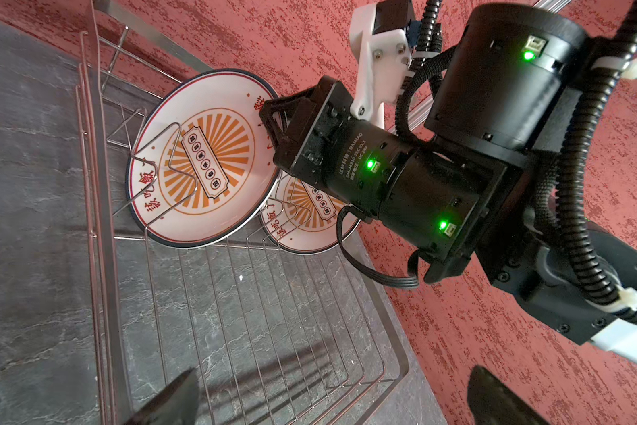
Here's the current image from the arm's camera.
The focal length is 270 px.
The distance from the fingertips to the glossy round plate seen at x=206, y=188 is 9.1 inches.
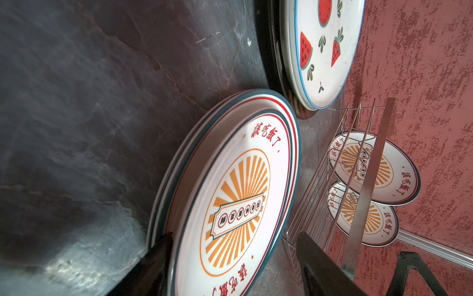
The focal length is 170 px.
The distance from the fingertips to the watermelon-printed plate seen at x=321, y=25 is 9.3 inches.
